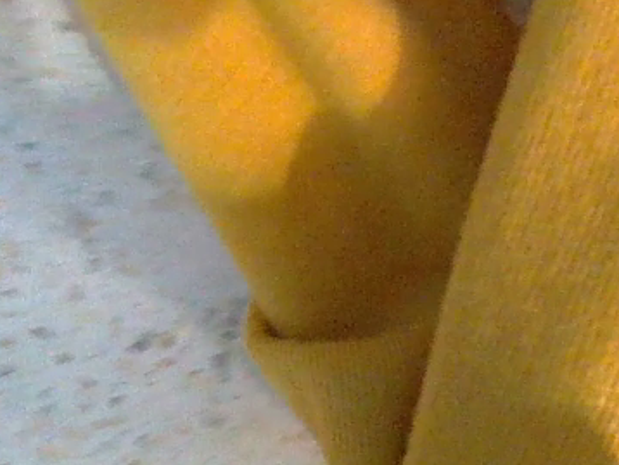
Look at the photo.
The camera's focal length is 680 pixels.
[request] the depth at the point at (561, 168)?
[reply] 6.3 cm
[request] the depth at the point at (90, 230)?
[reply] 10.1 cm
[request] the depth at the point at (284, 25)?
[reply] 9.5 cm
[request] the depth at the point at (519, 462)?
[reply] 6.3 cm
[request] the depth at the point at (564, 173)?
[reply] 6.3 cm
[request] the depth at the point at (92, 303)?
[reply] 10.0 cm
